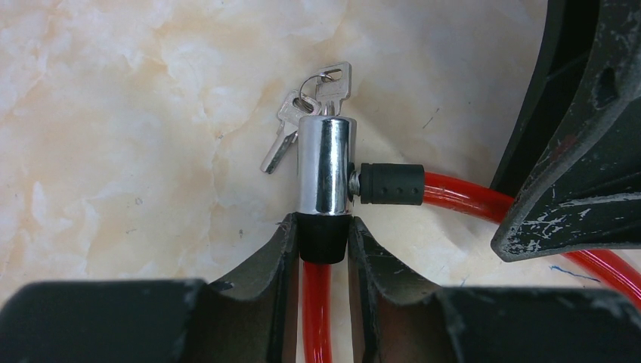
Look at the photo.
Operator: For this image, is pixel <348, 203> less than 6.2 cm away from the camera? Return a boolean.
Robot: false
Operator: ok so the chrome cylinder located at <326, 166> and the spare key located at <280, 140>, which one is further away from the camera in this shot
Robot: the spare key
Operator: distance camera pixel <527, 304>
Answer in centimeters. Round it.
Robot: 3 cm
Operator: What's the 3D distance pixel <526, 104> to the chrome cylinder located at <326, 166> (centimeters)? Round it.
Robot: 8 cm
